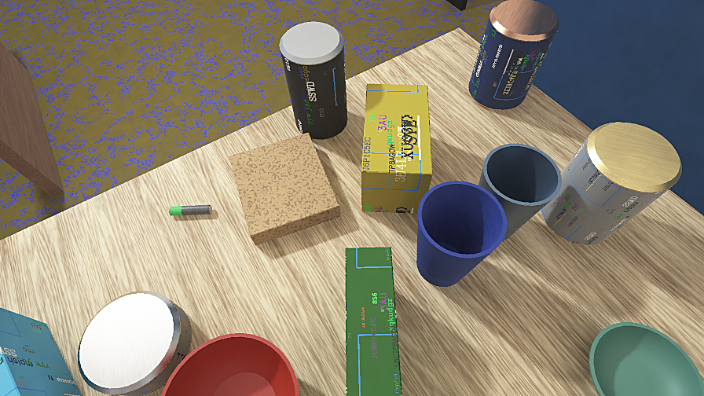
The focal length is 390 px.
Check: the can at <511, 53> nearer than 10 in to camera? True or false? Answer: False
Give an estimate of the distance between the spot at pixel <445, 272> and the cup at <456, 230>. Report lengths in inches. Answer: 2.3
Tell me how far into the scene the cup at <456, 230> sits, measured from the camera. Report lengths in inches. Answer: 14.8
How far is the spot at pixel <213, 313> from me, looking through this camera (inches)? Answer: 14.6
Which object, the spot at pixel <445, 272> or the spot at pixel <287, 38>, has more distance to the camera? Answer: spot at pixel <287, 38>
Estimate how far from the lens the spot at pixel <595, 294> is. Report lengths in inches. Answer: 14.7
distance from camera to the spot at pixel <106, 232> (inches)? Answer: 16.5
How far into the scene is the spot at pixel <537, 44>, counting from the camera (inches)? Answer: 16.2
